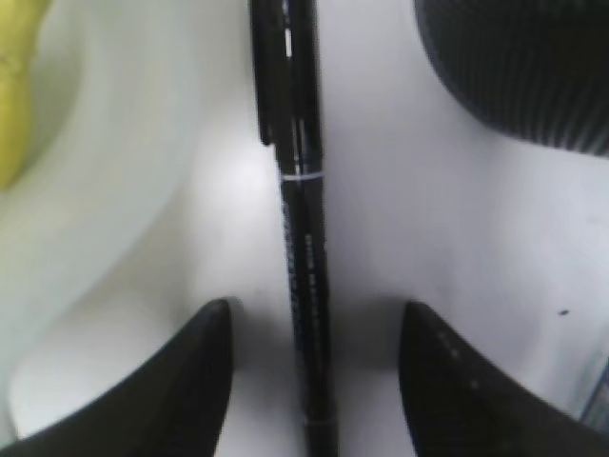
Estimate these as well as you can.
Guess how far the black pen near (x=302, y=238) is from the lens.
The depth is 0.112 meters.
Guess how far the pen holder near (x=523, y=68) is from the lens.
The depth is 0.078 meters.
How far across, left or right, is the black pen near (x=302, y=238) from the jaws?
For the black pen near (x=302, y=238): 0.003 meters left.
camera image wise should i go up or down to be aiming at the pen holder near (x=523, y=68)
Up.
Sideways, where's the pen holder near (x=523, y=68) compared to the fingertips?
About 0.033 meters right.
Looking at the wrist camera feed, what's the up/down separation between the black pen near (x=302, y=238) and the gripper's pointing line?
Estimate: 0.030 meters up.
